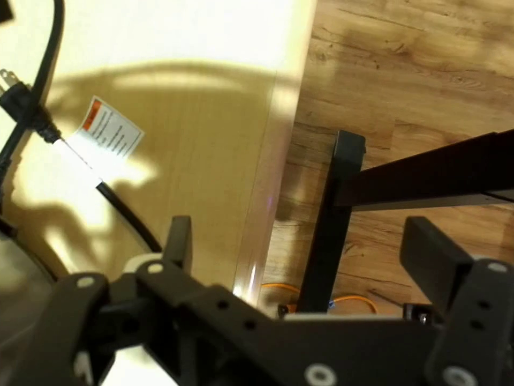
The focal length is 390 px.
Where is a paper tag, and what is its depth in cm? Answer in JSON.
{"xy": [108, 135], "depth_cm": 32.2}
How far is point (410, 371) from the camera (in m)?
0.08
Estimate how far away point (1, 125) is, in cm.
31.5
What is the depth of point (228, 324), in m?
0.09
